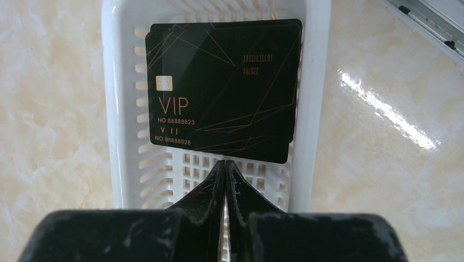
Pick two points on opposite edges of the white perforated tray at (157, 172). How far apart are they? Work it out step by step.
Real span: about 10.7 cm
Edge pixels: (106, 105), (320, 105)
Apparent span = 320 - 106 = 214 px
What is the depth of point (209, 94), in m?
0.13
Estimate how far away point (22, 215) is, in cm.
23.8
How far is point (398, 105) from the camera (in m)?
0.12
